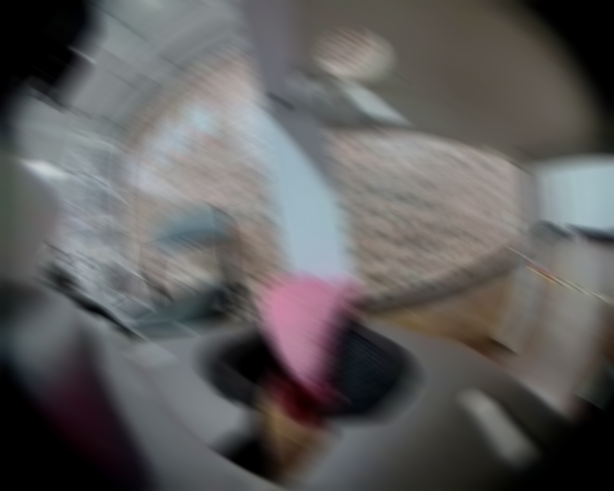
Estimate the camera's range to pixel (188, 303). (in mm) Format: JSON {"estimate_mm": 395}
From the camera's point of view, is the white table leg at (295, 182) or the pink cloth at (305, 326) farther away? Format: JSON {"estimate": "white table leg"}
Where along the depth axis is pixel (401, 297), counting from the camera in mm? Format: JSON {"estimate_mm": 767}
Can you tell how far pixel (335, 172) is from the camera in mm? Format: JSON {"estimate_mm": 109}
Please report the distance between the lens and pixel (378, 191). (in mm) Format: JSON {"estimate_mm": 714}
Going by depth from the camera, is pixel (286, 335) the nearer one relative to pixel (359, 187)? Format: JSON {"estimate": true}
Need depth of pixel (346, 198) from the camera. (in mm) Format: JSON {"estimate_mm": 732}
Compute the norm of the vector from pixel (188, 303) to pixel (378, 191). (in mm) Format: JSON {"estimate_mm": 979}
